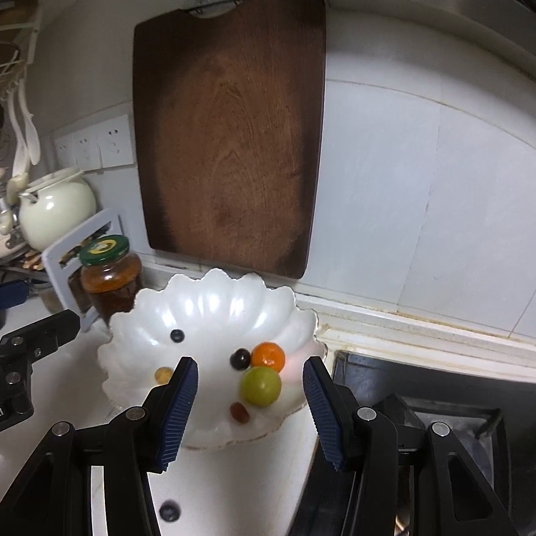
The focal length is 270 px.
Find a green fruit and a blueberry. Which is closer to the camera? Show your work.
Green fruit: pixel (262, 384), depth ≈ 27.9 cm
Blueberry: pixel (240, 359), depth ≈ 33.2 cm
Compare the depths: 27.9 < 33.2
Closer to the camera: green fruit
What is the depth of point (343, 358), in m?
0.356
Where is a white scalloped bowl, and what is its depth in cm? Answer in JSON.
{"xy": [223, 314], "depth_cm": 41.5}
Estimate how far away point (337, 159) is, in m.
0.279
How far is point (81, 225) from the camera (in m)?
0.360
